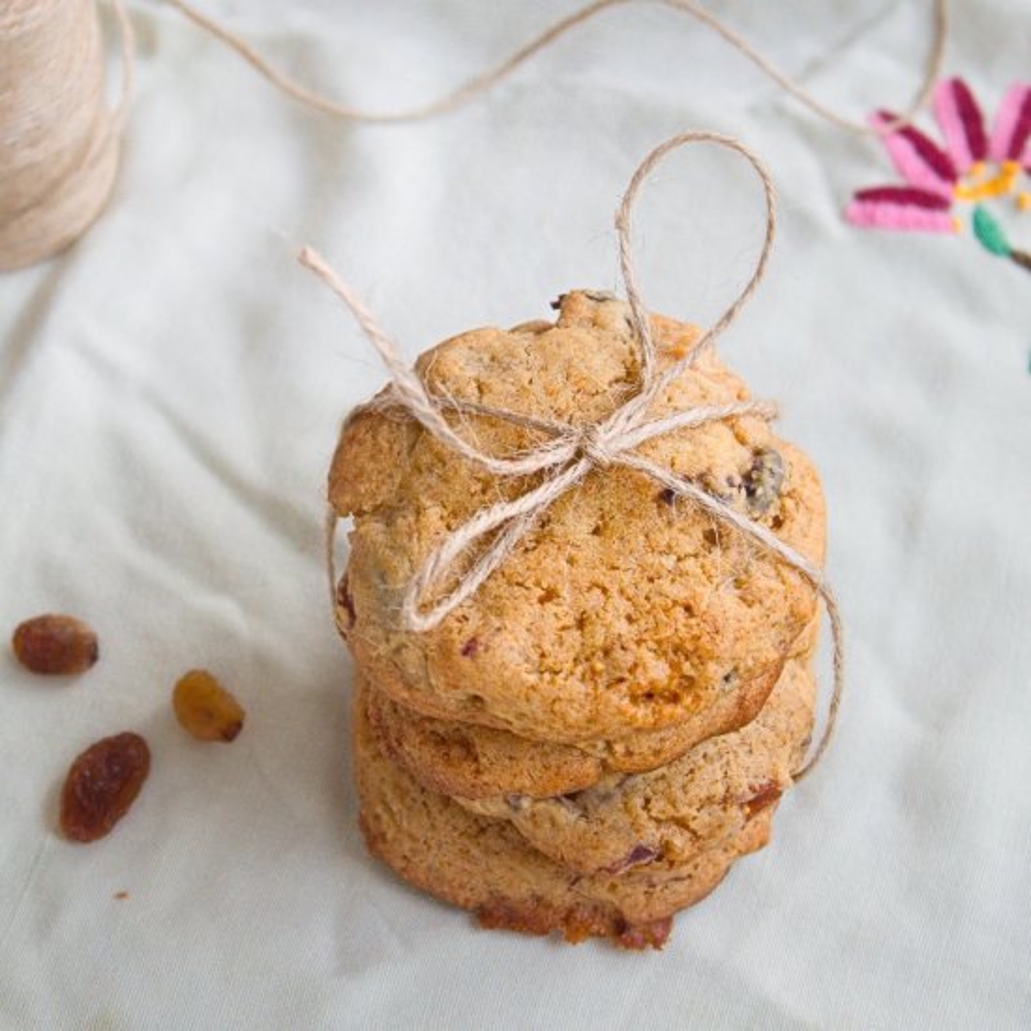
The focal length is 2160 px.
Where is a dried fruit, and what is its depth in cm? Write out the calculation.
Pixel: (104, 786)
Opposite edges: (68, 836), (137, 735)
Apparent size = √((137 - 68)² + (836 - 735)²) = 122 px
True size ≈ 1.9 cm
Depth = focal length · true size / apparent size = 2160 · 1.9 / 122 = 33.6 cm
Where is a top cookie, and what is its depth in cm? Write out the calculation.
Pixel: (589, 557)
Opposite edges: (334, 508), (818, 557)
Apparent size = √((818 - 334)² + (557 - 508)²) = 486 px
True size ≈ 6.3 cm
Depth = focal length · true size / apparent size = 2160 · 6.3 / 486 = 28.0 cm
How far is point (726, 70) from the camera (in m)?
0.423
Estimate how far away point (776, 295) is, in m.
0.394
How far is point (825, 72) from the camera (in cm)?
42.1
